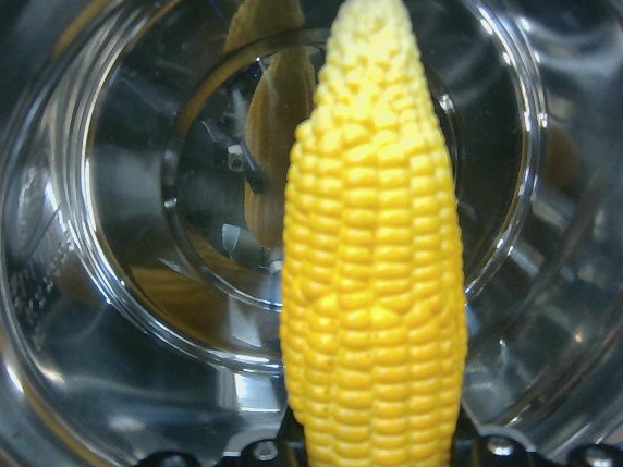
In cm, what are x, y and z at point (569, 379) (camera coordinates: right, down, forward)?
(10.3, 5.8, 19.9)

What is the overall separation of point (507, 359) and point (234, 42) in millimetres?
176

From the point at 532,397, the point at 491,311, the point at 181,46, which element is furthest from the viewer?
the point at 491,311

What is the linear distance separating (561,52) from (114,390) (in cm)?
19.8

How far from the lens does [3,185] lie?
133 mm

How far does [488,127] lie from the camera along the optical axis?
211mm

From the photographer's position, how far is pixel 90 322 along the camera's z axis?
0.190m

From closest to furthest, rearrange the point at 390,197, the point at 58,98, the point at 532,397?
the point at 390,197
the point at 58,98
the point at 532,397

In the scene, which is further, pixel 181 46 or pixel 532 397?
pixel 532 397

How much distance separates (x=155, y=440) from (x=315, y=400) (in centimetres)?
10.2

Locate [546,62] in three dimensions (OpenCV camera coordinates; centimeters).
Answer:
(8.4, -6.1, 17.6)

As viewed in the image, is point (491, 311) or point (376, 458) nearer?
point (376, 458)

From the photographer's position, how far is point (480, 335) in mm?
235

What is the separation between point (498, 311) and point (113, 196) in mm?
173

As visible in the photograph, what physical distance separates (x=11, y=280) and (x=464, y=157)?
0.180m

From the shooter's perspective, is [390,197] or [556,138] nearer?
[390,197]

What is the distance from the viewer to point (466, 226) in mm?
234

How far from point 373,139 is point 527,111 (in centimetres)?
12.4

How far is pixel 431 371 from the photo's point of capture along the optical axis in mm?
111

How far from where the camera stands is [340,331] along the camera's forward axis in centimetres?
10.9

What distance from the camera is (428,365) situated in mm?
111

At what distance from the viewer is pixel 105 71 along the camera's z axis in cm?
17.5

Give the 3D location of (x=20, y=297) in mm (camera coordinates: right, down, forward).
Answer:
(-87, 19, 154)
